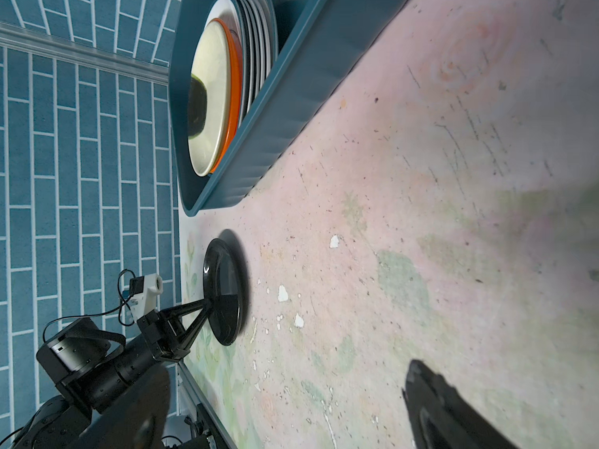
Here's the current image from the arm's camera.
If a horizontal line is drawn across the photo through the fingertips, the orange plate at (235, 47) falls above it.
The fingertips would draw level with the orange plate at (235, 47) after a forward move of 23.7 centimeters.
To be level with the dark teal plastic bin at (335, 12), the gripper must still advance 11.3 centimeters.
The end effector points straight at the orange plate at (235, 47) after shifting 4.1 centimeters to the left and 11.4 centimeters up.
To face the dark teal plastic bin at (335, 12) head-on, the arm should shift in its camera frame up.
